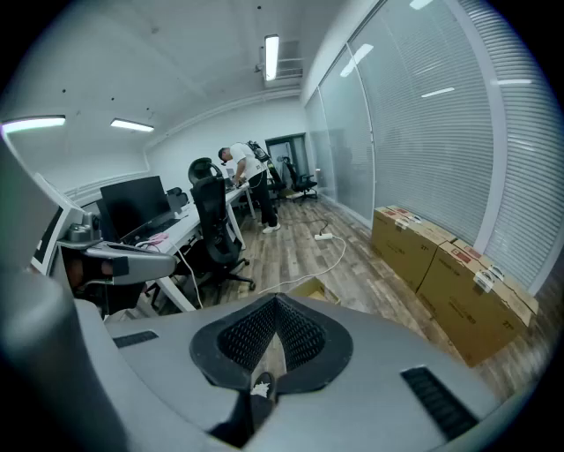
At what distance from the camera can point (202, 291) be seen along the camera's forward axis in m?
1.214

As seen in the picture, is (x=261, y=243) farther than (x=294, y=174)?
No

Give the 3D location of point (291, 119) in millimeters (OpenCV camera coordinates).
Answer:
(312, -2885, 2992)

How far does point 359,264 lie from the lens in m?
1.141

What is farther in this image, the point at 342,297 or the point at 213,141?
the point at 213,141

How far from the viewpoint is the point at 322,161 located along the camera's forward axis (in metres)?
2.763

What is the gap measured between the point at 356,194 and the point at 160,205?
2.397 metres

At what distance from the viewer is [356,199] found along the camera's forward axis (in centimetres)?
182.9

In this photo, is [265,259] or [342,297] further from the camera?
[265,259]

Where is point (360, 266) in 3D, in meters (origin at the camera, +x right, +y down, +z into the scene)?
(0.766, 0.366, 1.115)

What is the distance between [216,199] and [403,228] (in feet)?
4.765

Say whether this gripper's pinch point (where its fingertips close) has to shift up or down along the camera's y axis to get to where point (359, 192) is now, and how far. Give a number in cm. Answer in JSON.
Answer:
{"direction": "up", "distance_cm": 54.7}

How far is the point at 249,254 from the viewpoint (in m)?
1.691

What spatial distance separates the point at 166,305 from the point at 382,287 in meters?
2.060

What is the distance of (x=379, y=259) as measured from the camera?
1.116 m

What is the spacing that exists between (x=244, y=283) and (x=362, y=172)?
1.940 metres

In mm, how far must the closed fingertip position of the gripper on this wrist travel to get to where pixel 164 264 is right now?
130

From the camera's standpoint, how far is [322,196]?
3327mm

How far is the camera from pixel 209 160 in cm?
82.8

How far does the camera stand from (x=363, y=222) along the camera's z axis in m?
1.749

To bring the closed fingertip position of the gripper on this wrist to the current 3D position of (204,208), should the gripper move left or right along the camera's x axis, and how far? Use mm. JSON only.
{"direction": "left", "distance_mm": 447}

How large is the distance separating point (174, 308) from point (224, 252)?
2.948 feet

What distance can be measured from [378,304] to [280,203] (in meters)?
3.103

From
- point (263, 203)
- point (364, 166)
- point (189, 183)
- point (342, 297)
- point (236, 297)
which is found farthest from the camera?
point (189, 183)

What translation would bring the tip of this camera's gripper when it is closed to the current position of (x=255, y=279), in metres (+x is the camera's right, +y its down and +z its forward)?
(-0.240, 0.472, 1.174)

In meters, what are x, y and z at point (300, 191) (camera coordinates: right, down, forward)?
(0.508, -0.861, 3.085)

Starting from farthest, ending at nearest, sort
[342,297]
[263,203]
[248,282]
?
[263,203]
[248,282]
[342,297]
